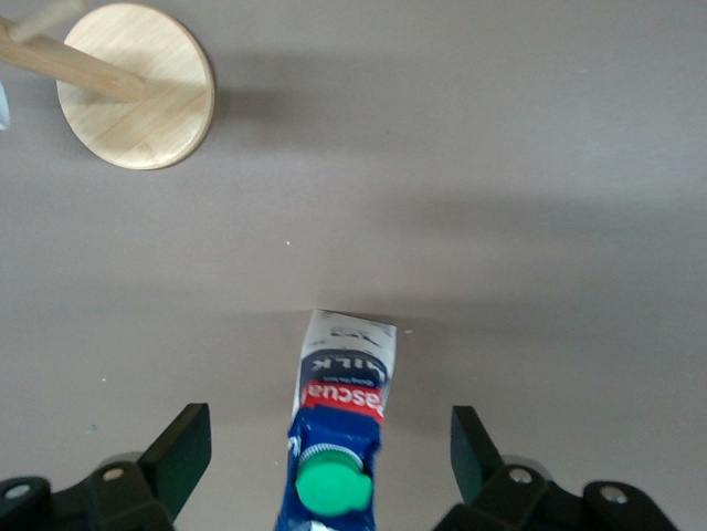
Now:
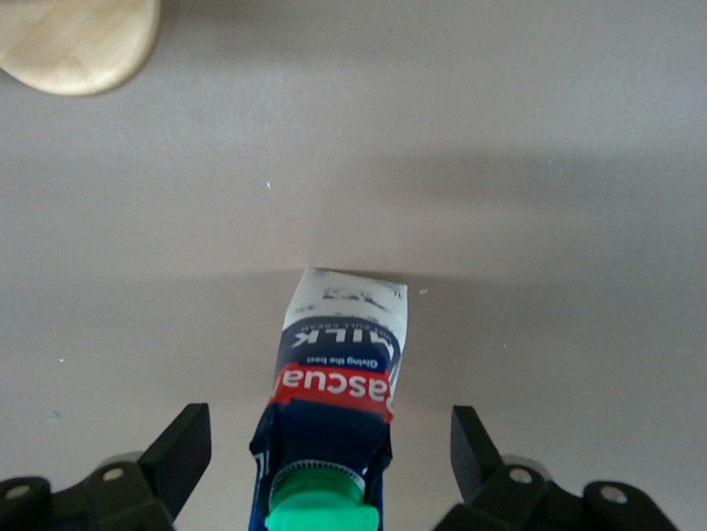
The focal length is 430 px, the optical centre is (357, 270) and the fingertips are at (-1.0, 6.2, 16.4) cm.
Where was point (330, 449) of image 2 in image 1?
[339, 438]
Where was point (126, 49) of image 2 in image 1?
[186, 138]
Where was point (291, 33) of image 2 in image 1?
[311, 132]
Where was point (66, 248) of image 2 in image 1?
[118, 285]
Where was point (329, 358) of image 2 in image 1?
[339, 378]
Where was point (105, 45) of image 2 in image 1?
[170, 135]
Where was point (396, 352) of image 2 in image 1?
[385, 377]
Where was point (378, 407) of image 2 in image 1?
[372, 412]
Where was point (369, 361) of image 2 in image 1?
[366, 380]
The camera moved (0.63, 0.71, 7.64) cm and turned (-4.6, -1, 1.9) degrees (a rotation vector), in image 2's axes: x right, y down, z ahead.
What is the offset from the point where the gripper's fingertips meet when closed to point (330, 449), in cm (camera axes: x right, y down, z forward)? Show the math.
Same point in image 1: (339, 438)
Lens distortion: small
With the camera's turn undone = (339, 438) rotated by (4.6, 1, -1.9) degrees = (352, 400)
Disparity in y = 400 - 449 = -49 px
Pixels from centre = 400 - 270 = 130 px
Depth = (focal length * move down - pixels from centre * move ahead) / disparity = (430 * 0.71 - 130 * 7.64) / (-49) = (305.3 - 993.2) / (-49) = -687.9 / (-49) = 14.0 cm
Right of the camera = (x - centre x) * depth / focal length = (330 - 357) * 14.0 / 430 = -0.9 cm
Down from the camera = (y - centre y) * depth / focal length = (449 - 270) * 14.0 / 430 = 5.8 cm
Offset = (right, down, depth) - fingertips = (-0.9, 5.8, 14.0) - (-1.0, 6.2, 16.4) = (0.1, -0.4, -2.4) cm
Between the fingers? yes
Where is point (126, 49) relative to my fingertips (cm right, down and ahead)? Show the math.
Same point in image 1: (186, 138)
Lens distortion: small
With the camera's turn undone = (186, 138) rotated by (4.6, 1, -1.9) degrees = (185, 106)
Disparity in x = 185 - 126 = 59 px
Pixels from centre = 185 - 357 = -172 px
Depth = (focal length * move right - pixels from centre * move ahead) / disparity = (430 * 0.63 - (-172) * 7.64) / 59 = (270.9 - (-1314.08)) / 59 = 1584.98 / 59 = 26.9 cm
Right of the camera: about -14.7 cm
Down from the camera: about -14.1 cm
Offset = (right, down, depth) - fingertips = (-14.7, -14.1, 26.9) - (-1.0, 6.2, 16.4) = (-13.7, -20.3, 10.5) cm
Between the fingers? no
